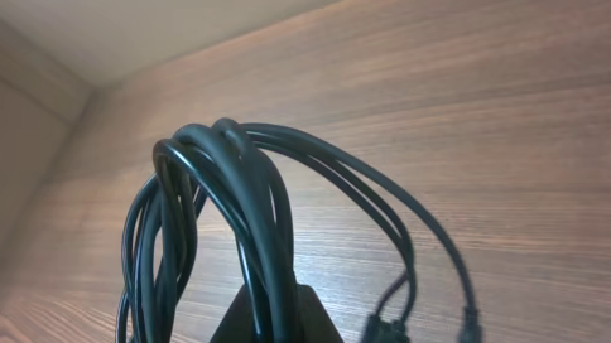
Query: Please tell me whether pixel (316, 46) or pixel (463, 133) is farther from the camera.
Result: Pixel (316, 46).
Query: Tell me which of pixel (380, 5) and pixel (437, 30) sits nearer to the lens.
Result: Pixel (437, 30).
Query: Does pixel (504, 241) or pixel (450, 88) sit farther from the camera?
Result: Pixel (450, 88).
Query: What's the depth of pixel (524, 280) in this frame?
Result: 321 mm.
